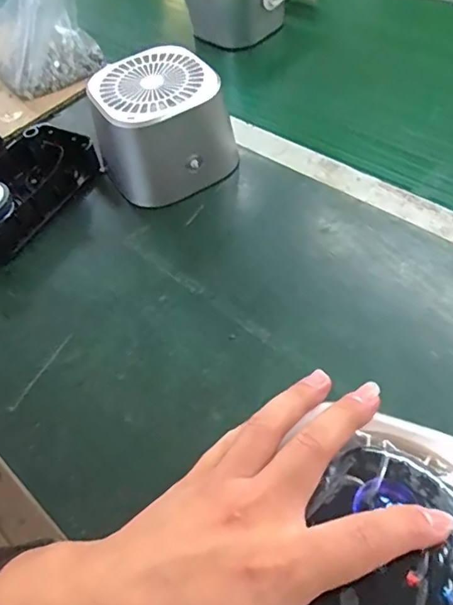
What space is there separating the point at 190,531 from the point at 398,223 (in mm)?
364

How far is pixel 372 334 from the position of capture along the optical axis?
1.372 ft

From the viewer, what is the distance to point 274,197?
1.687ft

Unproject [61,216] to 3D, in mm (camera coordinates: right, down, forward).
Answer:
(-174, -91, 516)

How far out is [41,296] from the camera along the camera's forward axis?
0.473m

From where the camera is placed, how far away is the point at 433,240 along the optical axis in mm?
467

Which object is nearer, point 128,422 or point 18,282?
point 128,422

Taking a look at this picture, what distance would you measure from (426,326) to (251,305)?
0.480 feet

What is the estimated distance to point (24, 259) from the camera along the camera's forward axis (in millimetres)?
493

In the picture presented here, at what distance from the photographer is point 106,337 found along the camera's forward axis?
428mm

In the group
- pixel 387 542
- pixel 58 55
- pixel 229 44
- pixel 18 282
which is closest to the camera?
pixel 387 542

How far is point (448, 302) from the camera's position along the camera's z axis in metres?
0.427

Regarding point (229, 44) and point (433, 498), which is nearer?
point (433, 498)

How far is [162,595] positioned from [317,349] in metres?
0.244

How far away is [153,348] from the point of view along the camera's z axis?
41.6 cm

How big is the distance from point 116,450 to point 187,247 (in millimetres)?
197

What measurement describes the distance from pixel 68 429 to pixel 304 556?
0.241m

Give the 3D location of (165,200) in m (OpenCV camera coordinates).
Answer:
(-0.064, -0.107, 0.512)

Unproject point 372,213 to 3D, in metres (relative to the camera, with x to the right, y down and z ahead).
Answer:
(0.144, -0.088, 0.493)

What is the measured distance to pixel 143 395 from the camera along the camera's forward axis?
398 millimetres

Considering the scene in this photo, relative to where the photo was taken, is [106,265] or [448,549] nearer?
[448,549]

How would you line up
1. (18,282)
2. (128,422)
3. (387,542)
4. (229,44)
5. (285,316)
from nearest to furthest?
1. (387,542)
2. (128,422)
3. (285,316)
4. (18,282)
5. (229,44)

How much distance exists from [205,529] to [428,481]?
0.371 ft
